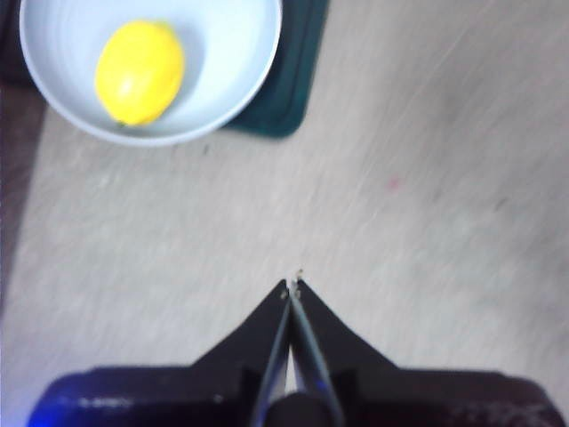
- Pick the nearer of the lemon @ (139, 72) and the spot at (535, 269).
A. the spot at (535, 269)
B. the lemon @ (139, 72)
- B
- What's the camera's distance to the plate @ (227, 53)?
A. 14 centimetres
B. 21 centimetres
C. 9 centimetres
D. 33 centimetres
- D
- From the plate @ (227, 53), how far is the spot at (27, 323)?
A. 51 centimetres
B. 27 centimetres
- B
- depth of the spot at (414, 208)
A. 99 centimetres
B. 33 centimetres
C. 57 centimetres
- B
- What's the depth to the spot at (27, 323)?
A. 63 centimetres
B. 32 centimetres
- B
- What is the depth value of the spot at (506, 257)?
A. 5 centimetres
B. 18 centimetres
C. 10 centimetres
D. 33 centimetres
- D
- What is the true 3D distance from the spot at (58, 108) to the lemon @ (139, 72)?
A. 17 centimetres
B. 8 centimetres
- B
